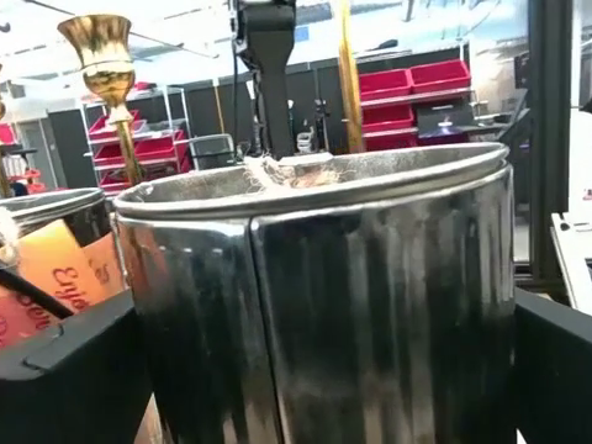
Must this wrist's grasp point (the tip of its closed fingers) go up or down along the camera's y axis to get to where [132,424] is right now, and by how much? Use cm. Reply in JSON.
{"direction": "down", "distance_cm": 2.3}

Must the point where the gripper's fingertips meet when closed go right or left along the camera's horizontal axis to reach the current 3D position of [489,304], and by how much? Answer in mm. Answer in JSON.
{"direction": "right", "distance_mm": 24}

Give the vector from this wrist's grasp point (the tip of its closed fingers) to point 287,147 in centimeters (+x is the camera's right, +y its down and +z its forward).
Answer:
(-2.0, -12.8, 47.2)

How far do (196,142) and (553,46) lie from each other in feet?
12.656

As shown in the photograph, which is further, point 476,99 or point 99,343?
point 476,99

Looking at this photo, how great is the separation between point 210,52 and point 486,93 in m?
3.102

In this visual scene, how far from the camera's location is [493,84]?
3733 millimetres

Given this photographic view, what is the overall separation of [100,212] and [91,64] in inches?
4.44

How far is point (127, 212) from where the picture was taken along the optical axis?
61mm

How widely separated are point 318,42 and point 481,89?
1.819 meters

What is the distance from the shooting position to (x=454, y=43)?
3.734 metres

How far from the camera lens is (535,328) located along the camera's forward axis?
0.263 feet

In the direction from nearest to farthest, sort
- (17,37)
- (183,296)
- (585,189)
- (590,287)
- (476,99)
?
(183,296)
(590,287)
(585,189)
(476,99)
(17,37)

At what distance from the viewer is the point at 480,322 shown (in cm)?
6.4

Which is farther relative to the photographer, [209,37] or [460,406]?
[209,37]

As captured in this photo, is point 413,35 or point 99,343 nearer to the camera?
point 99,343

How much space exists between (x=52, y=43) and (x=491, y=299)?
579.7 cm

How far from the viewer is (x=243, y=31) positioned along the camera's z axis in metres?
0.521

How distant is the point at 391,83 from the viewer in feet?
11.644

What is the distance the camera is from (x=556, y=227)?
0.516 m

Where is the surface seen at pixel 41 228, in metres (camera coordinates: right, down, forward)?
(-0.064, 0.002, 0.098)

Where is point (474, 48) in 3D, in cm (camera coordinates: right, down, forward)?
(166.8, -162.6, 377.8)

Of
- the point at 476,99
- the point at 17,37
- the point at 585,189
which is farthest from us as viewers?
the point at 17,37

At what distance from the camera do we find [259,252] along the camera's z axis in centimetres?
5.4

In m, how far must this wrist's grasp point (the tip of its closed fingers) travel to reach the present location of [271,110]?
0.488

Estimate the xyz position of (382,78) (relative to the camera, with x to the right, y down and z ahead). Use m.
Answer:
(0.763, -1.268, 3.547)

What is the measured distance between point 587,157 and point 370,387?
3935mm
